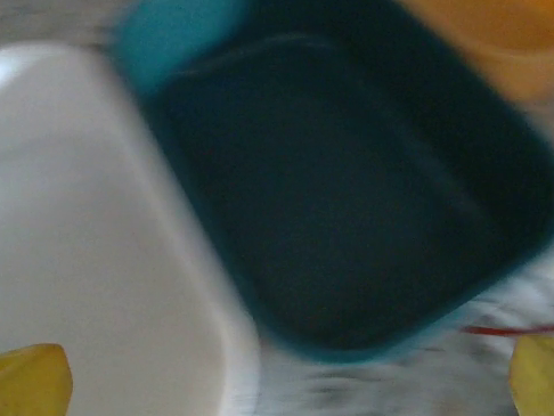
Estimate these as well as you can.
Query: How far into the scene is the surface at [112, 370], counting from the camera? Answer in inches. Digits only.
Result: 9
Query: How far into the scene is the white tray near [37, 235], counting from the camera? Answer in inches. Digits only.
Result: 10
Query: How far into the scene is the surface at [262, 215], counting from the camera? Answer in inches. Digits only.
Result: 10
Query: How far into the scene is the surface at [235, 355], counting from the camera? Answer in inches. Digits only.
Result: 9
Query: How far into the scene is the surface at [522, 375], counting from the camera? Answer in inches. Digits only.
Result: 4
